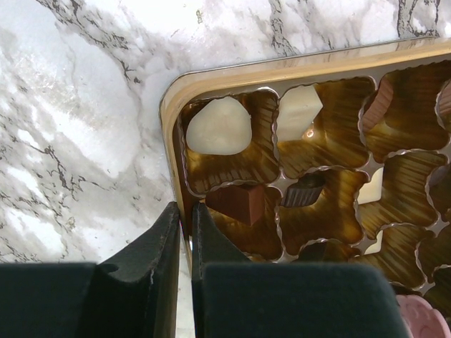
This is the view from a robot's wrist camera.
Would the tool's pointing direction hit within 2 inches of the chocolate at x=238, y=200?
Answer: Yes
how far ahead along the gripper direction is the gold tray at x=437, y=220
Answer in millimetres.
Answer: Roughly 13 millimetres ahead of the tips.
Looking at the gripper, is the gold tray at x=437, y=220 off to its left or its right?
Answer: Right for the gold tray at x=437, y=220.
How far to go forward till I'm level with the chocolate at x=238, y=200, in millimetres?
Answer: About 13 millimetres along the axis.
